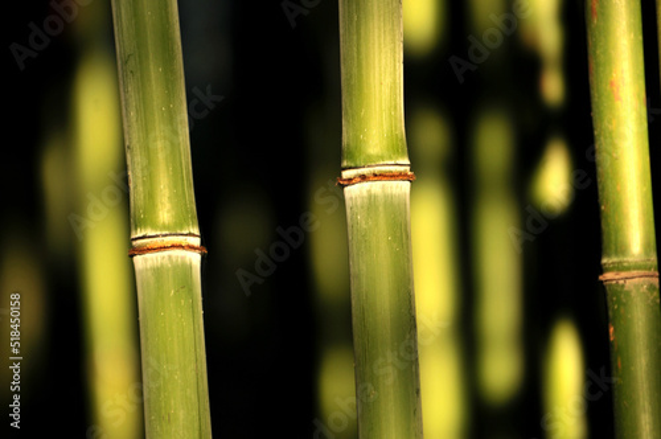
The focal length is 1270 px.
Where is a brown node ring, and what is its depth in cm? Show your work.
Location: (165, 247)
Edges: (128, 250), (202, 246)
Size in pixels = sqrt((202 - 128)^2 + (250 - 246)^2) = 74 px
Actual size ≈ 4.2 cm
Depth = focal length * actual size / size in pixels = 1270 * 4.2 / 74 = 72.1 cm
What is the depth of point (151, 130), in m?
0.727
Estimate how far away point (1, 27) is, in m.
0.891
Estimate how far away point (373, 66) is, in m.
0.731
